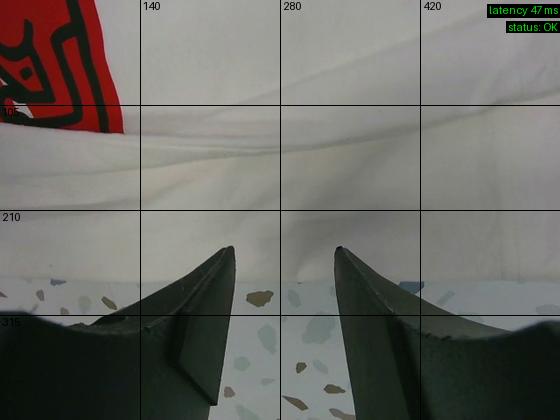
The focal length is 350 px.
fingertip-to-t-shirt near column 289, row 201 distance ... 0.044 metres
